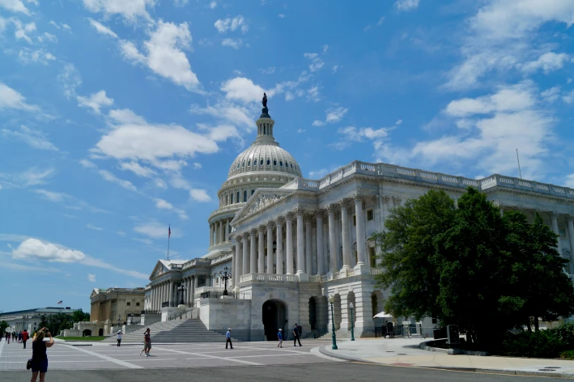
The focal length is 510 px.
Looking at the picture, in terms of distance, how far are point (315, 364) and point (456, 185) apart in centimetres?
4324

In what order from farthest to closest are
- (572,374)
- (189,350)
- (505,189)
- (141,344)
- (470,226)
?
(505,189) > (141,344) > (189,350) > (470,226) > (572,374)

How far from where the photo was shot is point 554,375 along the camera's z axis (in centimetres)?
1887

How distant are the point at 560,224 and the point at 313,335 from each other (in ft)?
140

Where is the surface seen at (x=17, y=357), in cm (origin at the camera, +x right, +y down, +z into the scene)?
(-1897, 1171, 3541)

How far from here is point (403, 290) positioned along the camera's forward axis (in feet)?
117

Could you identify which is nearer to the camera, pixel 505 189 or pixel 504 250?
pixel 504 250

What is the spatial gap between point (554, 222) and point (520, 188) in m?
7.52

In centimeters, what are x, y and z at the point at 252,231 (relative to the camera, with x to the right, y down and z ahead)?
(-523, 616, 7611)

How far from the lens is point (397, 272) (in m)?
37.8

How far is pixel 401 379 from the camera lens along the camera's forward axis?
732 inches

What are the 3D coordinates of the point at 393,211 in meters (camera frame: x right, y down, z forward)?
(8.77, 1.71, 42.11)

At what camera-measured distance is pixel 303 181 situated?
65.0 metres

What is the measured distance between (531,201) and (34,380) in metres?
67.2

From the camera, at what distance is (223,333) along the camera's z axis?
177ft

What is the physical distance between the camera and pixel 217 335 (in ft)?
173

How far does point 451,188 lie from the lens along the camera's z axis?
62.1 metres

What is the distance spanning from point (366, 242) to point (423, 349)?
24663 mm

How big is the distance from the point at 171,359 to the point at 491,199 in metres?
49.8

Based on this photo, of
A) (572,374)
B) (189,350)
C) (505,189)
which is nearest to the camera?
(572,374)

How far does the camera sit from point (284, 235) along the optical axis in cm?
7121

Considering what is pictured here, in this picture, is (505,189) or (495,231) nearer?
(495,231)

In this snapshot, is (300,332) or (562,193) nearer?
(300,332)
